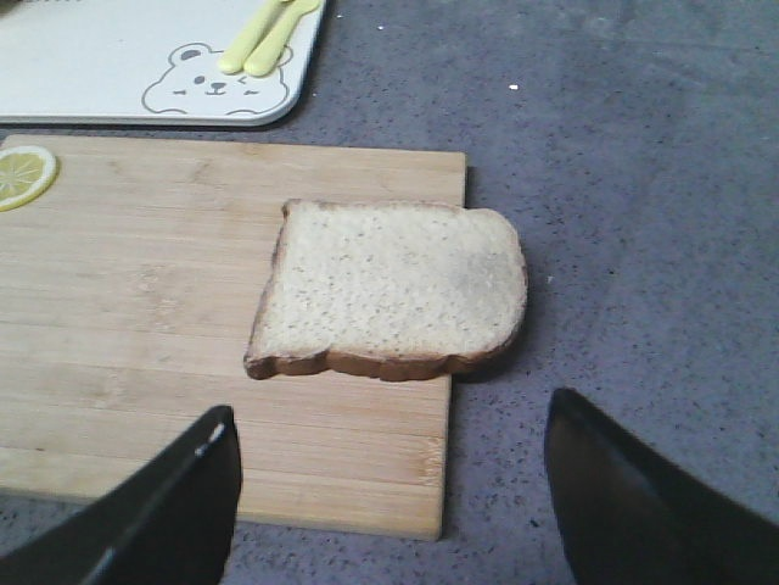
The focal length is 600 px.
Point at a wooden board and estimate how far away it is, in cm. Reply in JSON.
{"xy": [136, 265], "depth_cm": 35.5}
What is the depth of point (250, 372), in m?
0.30
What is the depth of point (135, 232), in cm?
37.0
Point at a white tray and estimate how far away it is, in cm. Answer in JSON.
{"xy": [82, 61], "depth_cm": 50.9}
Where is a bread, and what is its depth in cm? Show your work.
Location: (396, 291)
Opposite edges: (265, 288), (526, 293)
Apparent size = √((526 − 265)² + (293 − 288)²) = 261 px
Real size ≈ 13.6 cm
Distance from the camera = focal length × real size ÷ apparent size = 600 × 13.6 ÷ 261 = 31.3 cm
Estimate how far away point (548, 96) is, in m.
0.45
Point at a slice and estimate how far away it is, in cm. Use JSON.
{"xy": [28, 167], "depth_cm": 40.4}
